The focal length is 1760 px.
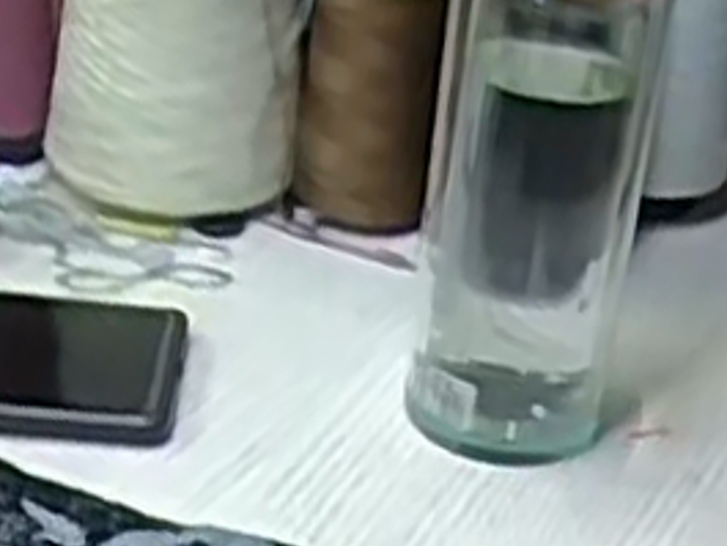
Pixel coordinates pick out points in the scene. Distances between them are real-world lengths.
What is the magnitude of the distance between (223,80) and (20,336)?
12.1 cm

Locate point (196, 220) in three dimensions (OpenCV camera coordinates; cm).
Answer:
(-6.4, -2.0, 68.0)

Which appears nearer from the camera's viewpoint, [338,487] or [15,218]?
[338,487]

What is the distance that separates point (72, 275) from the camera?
2.129ft

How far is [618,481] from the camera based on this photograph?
57.6 centimetres

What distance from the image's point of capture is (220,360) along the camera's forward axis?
2.008 feet

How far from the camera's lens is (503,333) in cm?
59.8

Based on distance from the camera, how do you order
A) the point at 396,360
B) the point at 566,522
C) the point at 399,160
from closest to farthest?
the point at 566,522 → the point at 396,360 → the point at 399,160

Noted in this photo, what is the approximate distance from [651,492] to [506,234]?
118 millimetres

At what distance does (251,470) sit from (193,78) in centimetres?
17.0

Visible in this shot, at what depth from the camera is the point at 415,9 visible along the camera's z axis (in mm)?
633

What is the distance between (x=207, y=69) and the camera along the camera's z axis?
658 mm

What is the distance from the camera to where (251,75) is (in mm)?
666

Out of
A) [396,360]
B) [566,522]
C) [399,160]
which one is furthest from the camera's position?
[399,160]

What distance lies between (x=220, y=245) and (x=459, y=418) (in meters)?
0.146

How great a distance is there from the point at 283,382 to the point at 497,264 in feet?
0.321

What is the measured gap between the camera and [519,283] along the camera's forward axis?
2.155ft

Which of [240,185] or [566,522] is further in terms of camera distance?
[240,185]

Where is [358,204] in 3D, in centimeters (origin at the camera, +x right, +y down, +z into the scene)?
(-0.2, -2.7, 69.0)

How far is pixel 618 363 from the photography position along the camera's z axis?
61.7cm

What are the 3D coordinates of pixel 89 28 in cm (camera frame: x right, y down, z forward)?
(-10.3, -9.1, 66.5)

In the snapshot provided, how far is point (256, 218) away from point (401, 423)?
0.455 feet
